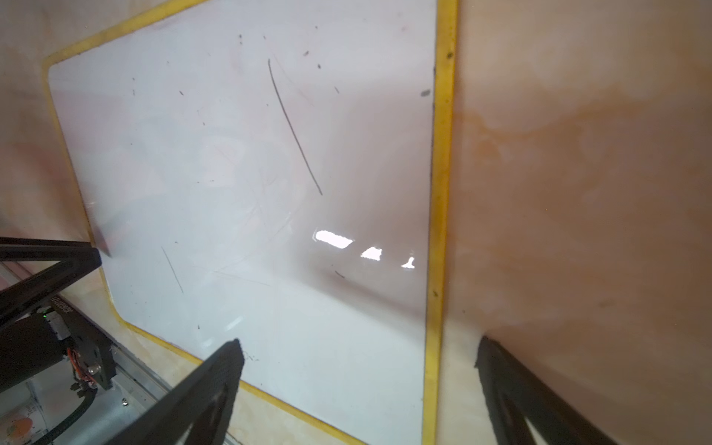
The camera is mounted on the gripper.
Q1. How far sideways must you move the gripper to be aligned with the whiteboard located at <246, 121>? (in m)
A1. 0.053 m left to line up with the whiteboard located at <246, 121>.

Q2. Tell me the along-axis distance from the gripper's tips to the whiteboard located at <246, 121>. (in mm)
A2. 62 mm in the pointing direction.

